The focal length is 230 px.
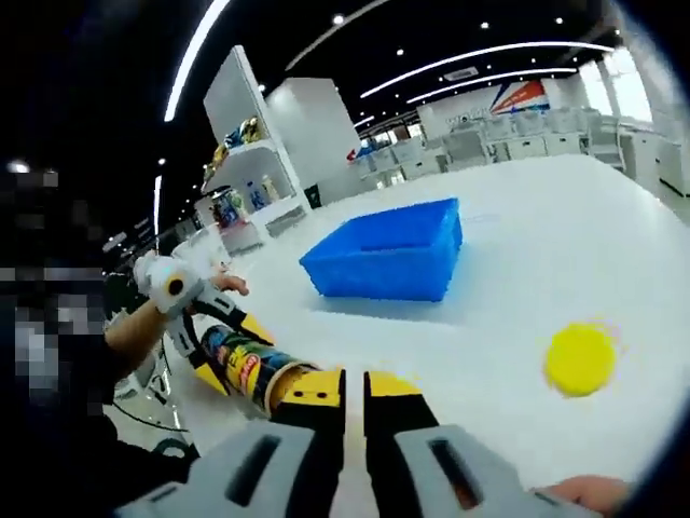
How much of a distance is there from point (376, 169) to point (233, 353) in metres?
2.83

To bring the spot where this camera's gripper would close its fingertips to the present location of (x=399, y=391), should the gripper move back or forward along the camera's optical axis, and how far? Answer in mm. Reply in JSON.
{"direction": "back", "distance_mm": 41}

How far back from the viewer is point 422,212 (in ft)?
1.23

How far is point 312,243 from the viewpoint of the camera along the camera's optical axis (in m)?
0.73

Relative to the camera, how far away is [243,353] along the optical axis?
0.20 m

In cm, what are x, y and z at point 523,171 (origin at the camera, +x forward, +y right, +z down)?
(58.0, 57.0, -30.5)

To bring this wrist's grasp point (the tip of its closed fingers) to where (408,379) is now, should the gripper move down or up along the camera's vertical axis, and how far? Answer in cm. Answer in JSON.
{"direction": "down", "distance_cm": 5.4}

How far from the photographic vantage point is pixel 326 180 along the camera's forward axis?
115.28 inches

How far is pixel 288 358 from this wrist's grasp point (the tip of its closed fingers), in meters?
0.09

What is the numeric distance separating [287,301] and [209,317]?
0.29 metres

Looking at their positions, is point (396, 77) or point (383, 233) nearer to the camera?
point (383, 233)

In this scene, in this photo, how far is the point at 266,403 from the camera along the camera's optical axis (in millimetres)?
142

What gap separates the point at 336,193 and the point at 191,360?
296.6cm

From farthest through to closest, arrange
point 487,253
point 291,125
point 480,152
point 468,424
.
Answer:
point 291,125 > point 480,152 > point 487,253 > point 468,424

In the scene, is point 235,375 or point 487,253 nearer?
point 235,375

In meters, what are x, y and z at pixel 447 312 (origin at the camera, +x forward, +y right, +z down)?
(0.239, 0.103, 0.059)

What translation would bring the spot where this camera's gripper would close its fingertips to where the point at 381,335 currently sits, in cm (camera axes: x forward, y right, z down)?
(12.4, 1.7, 3.1)

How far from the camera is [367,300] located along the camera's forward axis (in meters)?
0.33

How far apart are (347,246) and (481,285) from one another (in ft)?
0.88

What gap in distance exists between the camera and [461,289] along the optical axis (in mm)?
261

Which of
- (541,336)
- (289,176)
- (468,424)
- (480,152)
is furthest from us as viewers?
(480,152)

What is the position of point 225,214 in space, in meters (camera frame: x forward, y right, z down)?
(1.265, -0.841, -0.295)

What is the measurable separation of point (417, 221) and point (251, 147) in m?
1.10

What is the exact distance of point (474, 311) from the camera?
22.1cm

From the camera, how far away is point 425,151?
2.37 metres

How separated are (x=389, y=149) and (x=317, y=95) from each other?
5.255 ft
